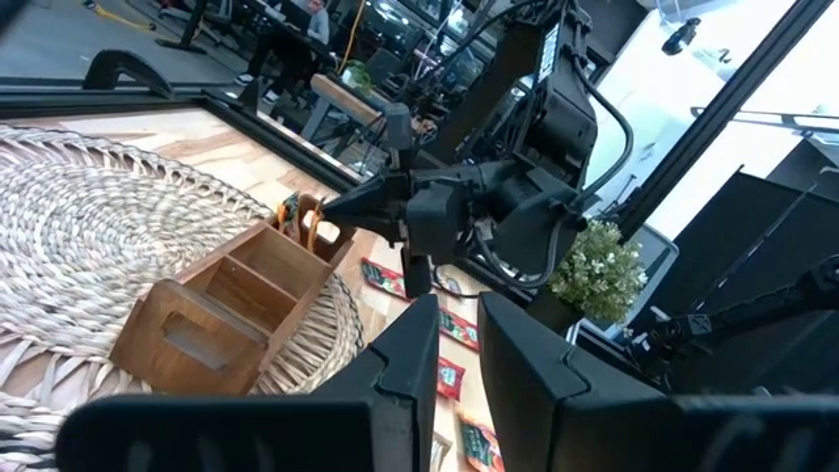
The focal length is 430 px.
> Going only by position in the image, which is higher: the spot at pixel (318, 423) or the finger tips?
the finger tips
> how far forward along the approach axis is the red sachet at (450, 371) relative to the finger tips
11.2 inches
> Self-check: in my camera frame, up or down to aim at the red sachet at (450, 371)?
down
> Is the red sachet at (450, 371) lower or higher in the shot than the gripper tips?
lower
